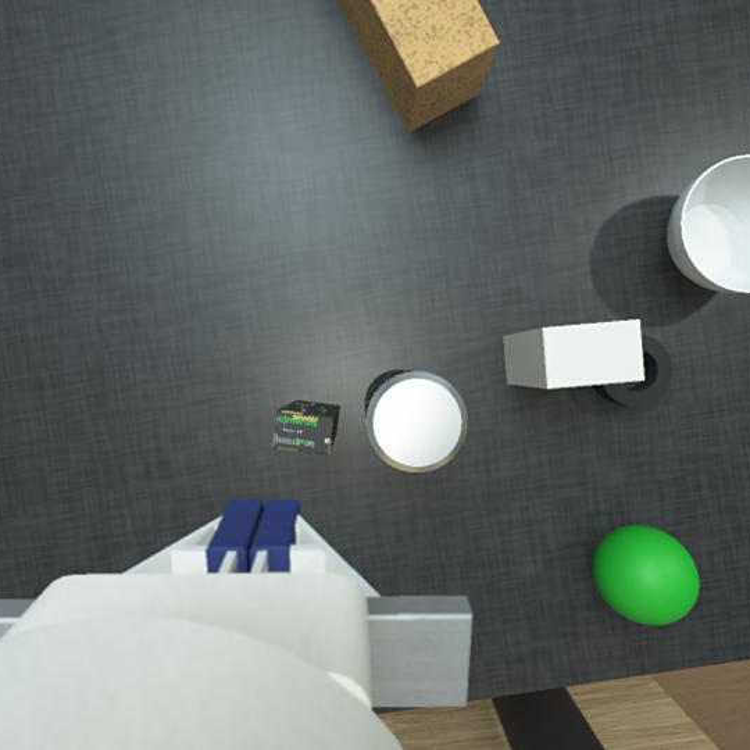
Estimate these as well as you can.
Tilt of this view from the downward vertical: 2°
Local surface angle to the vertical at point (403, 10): 90°
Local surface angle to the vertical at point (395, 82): 0°
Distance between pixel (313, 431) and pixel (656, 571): 10 inches
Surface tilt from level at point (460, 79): 90°
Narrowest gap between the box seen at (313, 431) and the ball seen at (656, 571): 8 inches
